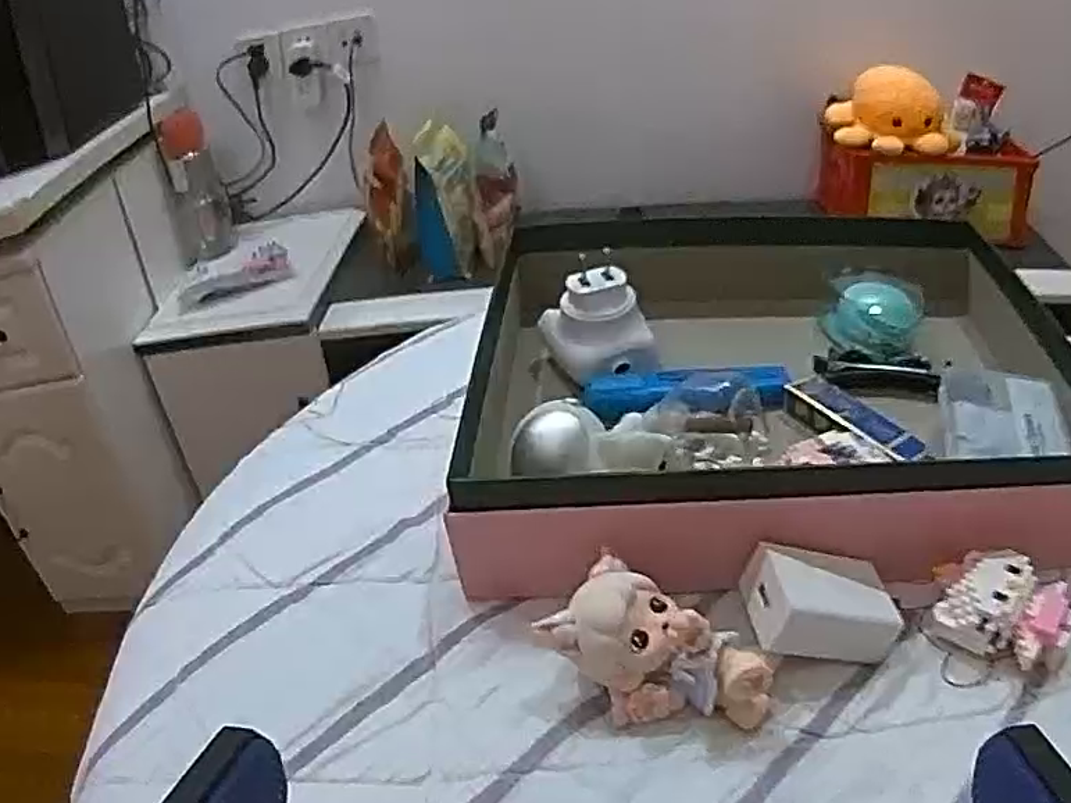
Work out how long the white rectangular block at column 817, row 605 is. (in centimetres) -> ~6.1 centimetres
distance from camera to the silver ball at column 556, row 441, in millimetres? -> ~341 millimetres
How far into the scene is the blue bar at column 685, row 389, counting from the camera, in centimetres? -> ~39.3 centimetres
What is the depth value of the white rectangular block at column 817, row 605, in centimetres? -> ~28.8 centimetres
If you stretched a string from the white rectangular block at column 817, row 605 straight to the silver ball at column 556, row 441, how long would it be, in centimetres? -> ~12.3 centimetres
